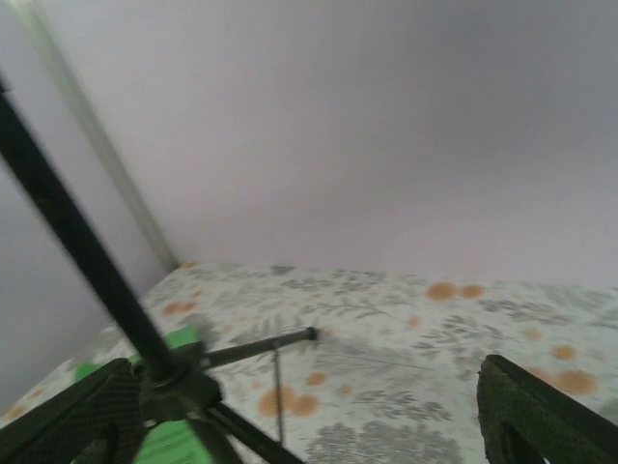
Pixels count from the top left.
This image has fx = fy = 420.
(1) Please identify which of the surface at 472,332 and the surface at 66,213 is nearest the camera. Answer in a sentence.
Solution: It's the surface at 66,213.
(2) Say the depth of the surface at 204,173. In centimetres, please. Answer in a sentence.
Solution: It's 75.4 centimetres away.
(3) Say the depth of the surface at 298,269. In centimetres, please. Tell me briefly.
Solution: Approximately 75.5 centimetres.
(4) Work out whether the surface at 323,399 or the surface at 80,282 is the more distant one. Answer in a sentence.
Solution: It's the surface at 80,282.
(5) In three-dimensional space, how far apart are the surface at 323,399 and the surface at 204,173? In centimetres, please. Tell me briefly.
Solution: ~45.8 centimetres
